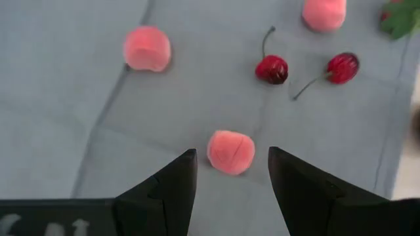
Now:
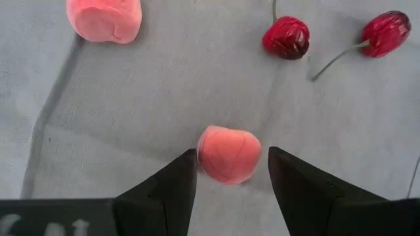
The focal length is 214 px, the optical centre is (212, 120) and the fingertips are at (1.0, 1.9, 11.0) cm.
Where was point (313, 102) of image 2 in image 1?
[295, 115]
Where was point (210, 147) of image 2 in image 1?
[217, 145]
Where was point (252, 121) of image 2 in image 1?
[248, 127]
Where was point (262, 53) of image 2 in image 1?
[255, 79]
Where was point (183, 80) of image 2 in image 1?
[199, 97]
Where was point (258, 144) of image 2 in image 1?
[252, 143]
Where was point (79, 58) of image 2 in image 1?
[126, 80]
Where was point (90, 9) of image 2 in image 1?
[140, 49]
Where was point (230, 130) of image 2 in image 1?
[231, 133]
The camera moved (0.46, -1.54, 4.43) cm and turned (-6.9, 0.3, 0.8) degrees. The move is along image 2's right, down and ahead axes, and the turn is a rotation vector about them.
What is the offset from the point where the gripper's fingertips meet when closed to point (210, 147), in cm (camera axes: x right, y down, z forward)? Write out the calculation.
Same point in image 1: (217, 145)
Lens distortion: small
Without the rotation = (217, 145) rotated by (6.9, -0.3, -0.8) degrees = (216, 119)
Shift in y = 119 - 147 = -28 px
Pixels from centre = 119 - 120 = -1 px
Depth = (focal length × move down - pixels from centre × move ahead) / shift = (214 × (-1.54) - (-1) × 4.43) / (-28) = (-329.56 - (-4.43)) / (-28) = -325.13 / (-28) = 11.6 cm
Right of the camera = (x - centre x) × depth / focal length = (210 - 212) × 11.6 / 214 = -0.1 cm
Down from the camera = (y - centre y) × depth / focal length = (147 - 120) × 11.6 / 214 = 1.5 cm
Offset = (right, down, depth) - fingertips = (-0.1, 1.5, 11.6) - (1.0, 1.9, 11.0) = (-1.1, -0.4, 0.6) cm
Between the fingers? maybe
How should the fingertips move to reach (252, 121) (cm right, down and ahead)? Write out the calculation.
Same point in image 1: (248, 127)
Lens distortion: small
Without the rotation = (248, 127) rotated by (6.9, -0.3, -0.8) degrees = (247, 101)
Shift in y = 101 - 121 = -20 px
Pixels from centre = 101 - 120 = -19 px
Depth = (focal length × move down - pixels from centre × move ahead) / shift = (214 × (-1.54) - (-19) × 4.43) / (-20) = (-329.56 - (-84.17)) / (-20) = -245.39 / (-20) = 12.3 cm
Right of the camera = (x - centre x) × depth / focal length = (252 - 212) × 12.3 / 214 = 2.3 cm
Down from the camera = (y - centre y) × depth / focal length = (121 - 120) × 12.3 / 214 = 0.1 cm
Offset = (right, down, depth) - fingertips = (2.3, 0.1, 12.3) - (1.0, 1.9, 11.0) = (1.3, -1.8, 1.3) cm
Between the fingers? no
